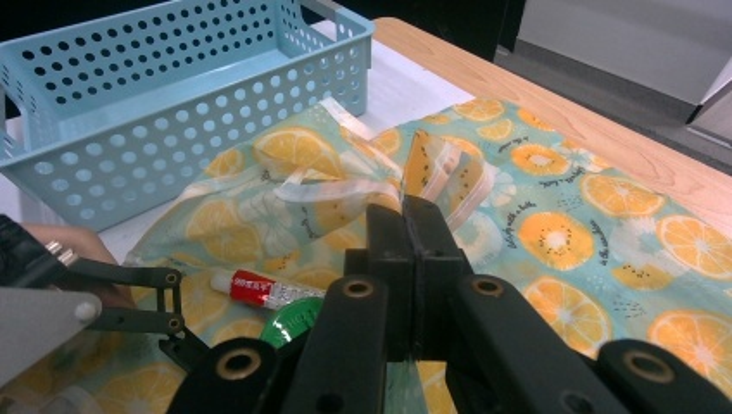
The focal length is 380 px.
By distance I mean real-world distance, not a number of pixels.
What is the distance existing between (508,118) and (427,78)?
4.57 inches

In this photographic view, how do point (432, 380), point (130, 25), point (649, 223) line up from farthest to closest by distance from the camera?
point (130, 25)
point (649, 223)
point (432, 380)

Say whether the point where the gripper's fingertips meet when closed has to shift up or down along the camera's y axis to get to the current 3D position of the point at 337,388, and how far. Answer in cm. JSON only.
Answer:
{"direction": "down", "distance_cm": 1.7}

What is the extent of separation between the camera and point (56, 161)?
0.773 feet

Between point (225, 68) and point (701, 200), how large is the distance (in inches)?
19.64

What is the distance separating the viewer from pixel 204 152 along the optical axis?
0.296 meters

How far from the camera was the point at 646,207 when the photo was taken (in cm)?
25.5

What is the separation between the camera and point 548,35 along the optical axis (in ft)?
5.308

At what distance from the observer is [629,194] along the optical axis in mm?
265

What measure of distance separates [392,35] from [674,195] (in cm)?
39.8

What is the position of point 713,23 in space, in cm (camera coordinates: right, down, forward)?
(109.2, -57.6, 117.4)

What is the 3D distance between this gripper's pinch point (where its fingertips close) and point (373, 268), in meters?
0.034

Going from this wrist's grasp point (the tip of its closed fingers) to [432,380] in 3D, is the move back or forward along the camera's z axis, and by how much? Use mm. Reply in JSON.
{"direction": "forward", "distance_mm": 88}

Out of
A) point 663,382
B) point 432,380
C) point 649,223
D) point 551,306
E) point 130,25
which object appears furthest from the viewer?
point 130,25

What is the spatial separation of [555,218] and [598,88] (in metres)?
1.586

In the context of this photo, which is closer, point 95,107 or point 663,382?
point 663,382

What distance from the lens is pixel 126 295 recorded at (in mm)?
182

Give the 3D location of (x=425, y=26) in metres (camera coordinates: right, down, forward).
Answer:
(0.230, -0.686, 1.422)

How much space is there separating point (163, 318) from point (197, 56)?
0.357 metres

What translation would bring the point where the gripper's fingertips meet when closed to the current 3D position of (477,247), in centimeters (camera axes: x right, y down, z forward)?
(6.8, 2.1, 14.5)

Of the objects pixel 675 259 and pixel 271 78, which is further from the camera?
pixel 271 78

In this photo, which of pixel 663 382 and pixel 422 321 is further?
pixel 422 321

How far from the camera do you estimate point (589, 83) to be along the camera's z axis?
5.091 feet

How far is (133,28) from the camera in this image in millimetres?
385

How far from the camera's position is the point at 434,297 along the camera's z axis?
0.079 m

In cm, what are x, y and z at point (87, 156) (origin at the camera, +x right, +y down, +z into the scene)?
(-18.3, -3.3, 24.5)

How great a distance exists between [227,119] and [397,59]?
247 mm
